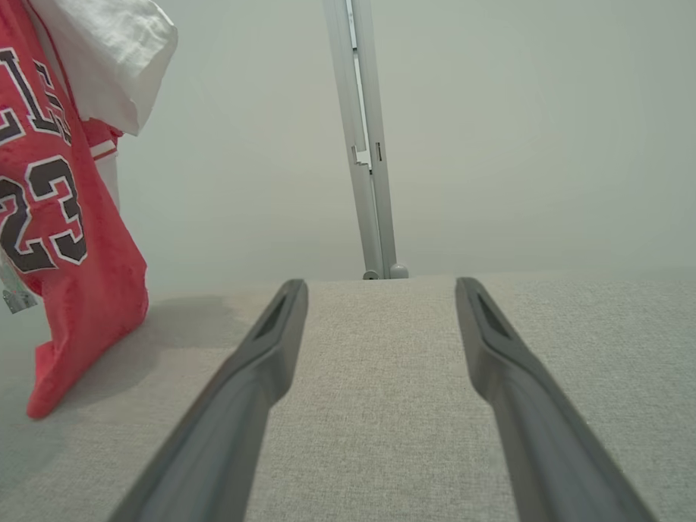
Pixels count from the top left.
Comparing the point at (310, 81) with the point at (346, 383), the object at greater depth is the point at (310, 81).
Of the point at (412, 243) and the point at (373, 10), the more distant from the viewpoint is the point at (412, 243).
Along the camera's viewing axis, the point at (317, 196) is 776 millimeters out.
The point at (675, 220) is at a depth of 653 millimeters.
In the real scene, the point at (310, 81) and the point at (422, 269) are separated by 436 millimeters, point to point.
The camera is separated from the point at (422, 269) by 808 millimeters.
